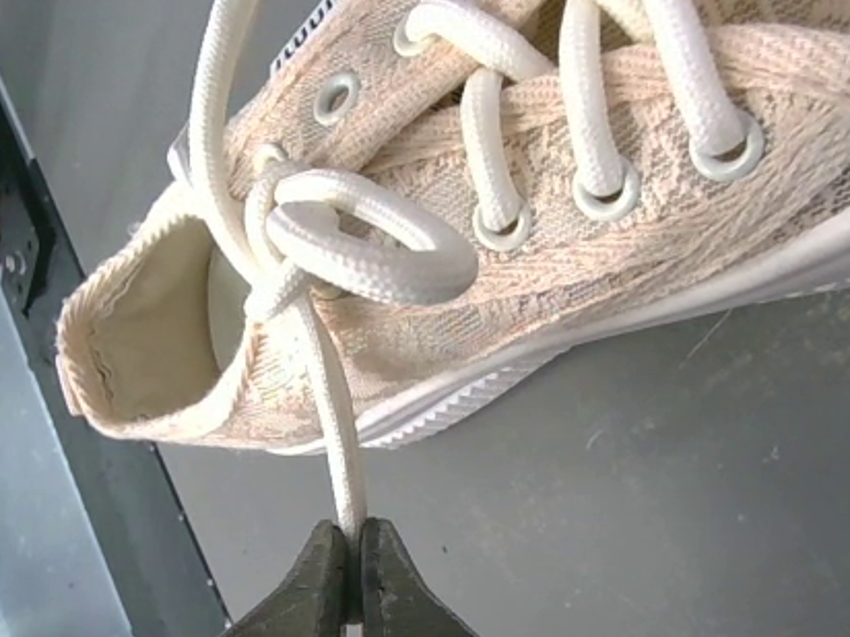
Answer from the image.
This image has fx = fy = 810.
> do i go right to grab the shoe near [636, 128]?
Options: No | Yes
Yes
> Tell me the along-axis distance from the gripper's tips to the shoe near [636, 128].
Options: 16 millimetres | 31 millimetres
16 millimetres
